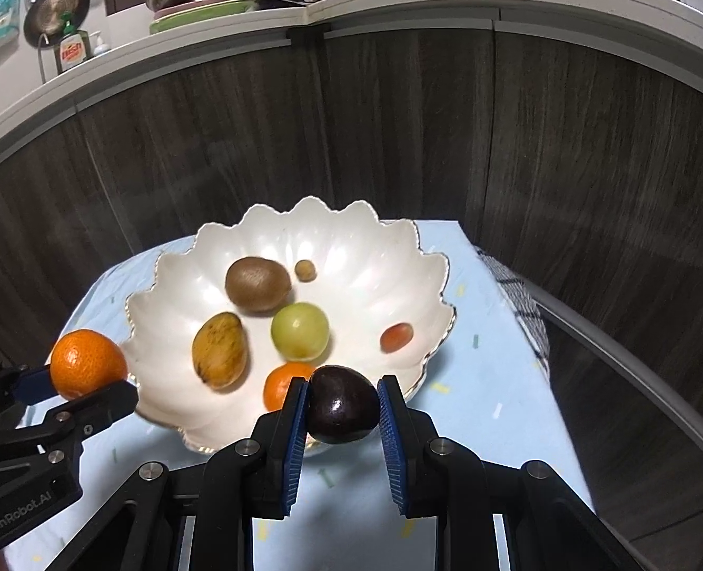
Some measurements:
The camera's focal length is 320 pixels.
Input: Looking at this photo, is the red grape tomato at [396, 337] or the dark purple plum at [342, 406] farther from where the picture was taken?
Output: red grape tomato
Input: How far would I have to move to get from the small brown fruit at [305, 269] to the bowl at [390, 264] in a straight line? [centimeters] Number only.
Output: 8.8
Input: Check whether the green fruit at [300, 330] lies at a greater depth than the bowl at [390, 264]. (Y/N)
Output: N
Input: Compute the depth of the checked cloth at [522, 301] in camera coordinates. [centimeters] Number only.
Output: 30.2
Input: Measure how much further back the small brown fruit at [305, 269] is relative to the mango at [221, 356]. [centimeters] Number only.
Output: 10.2
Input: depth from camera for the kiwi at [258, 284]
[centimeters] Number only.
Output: 28.5
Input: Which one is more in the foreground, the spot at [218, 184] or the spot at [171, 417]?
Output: spot at [171, 417]
